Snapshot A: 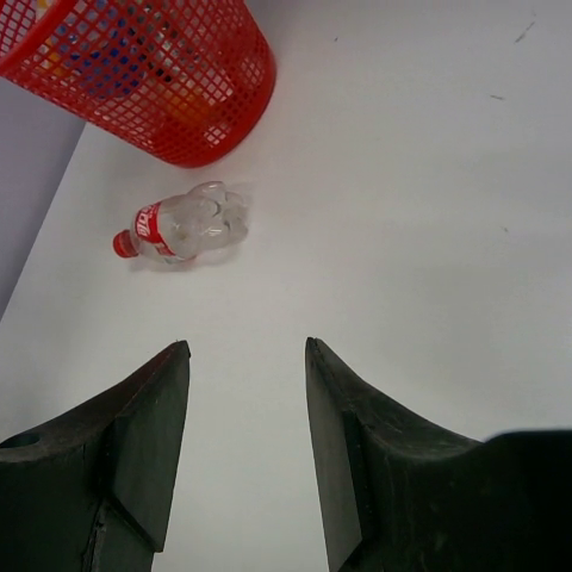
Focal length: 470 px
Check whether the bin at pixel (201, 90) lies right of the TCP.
no
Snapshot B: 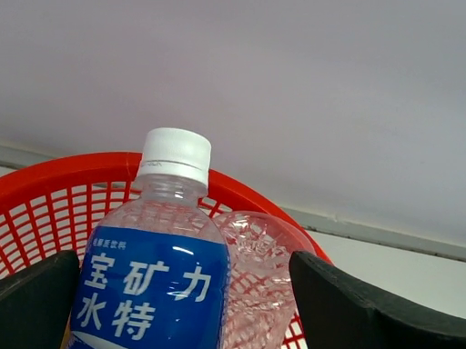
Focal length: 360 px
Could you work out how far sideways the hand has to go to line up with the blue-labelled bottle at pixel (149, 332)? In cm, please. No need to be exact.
Close to 1 centimetre left.
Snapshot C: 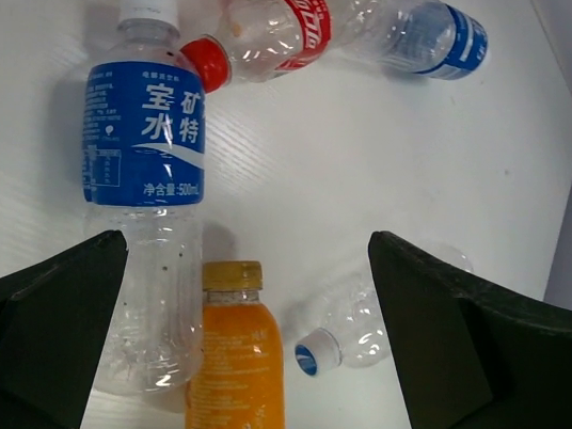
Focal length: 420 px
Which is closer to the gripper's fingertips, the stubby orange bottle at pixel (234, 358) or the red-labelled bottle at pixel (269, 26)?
The stubby orange bottle — that one's closer.
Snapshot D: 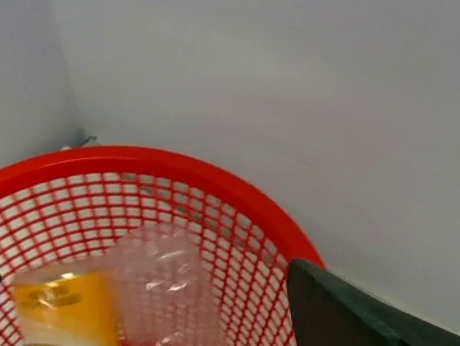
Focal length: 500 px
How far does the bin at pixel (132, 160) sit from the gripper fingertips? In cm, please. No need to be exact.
Around 18 centimetres to the bin at pixel (132, 160).
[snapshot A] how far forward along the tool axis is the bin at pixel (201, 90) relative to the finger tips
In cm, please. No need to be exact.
I'd say 34 centimetres.
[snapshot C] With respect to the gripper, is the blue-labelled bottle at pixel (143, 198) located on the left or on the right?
The answer is left.
